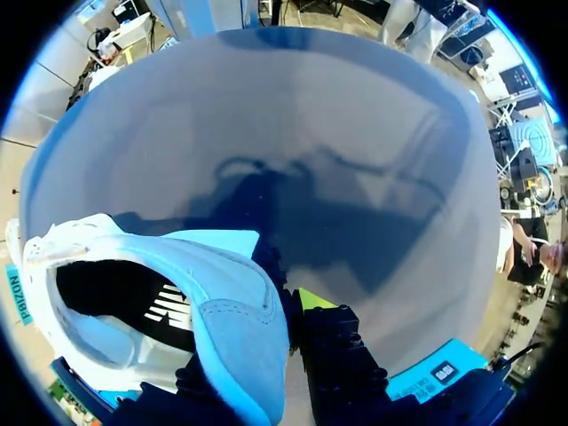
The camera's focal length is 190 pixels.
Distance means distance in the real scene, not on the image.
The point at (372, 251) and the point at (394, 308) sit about 10 cm from each other.
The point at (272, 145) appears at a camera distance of 19 cm.
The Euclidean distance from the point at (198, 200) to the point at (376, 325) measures 28 cm.
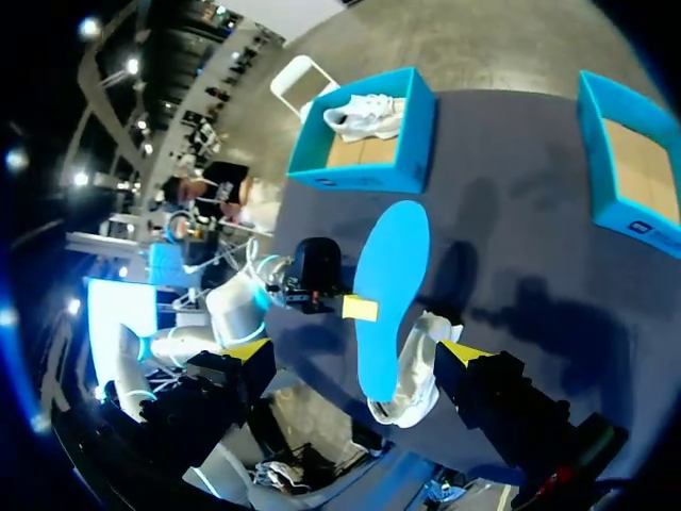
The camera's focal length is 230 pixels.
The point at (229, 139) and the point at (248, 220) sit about 447 cm from each other.
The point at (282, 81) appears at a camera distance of 127 cm.
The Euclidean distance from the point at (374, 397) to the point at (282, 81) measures 199 cm.
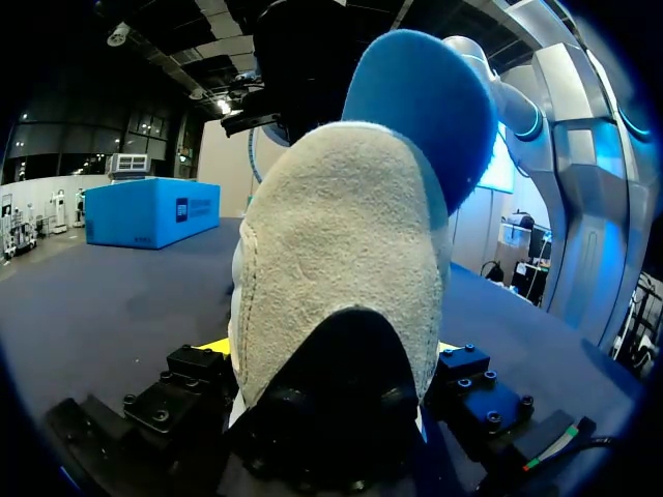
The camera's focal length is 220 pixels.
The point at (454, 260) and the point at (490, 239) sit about 66 cm from each other.
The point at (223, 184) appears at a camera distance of 226 cm.
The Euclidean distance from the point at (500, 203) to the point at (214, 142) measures 377 cm.
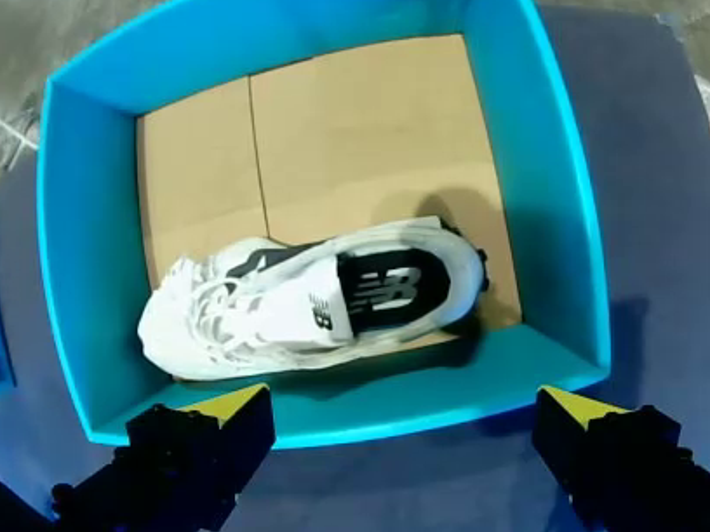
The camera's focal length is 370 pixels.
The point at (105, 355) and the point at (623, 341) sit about 49 cm from each other.
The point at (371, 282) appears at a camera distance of 27 cm.
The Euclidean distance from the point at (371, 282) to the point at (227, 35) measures 23 cm.
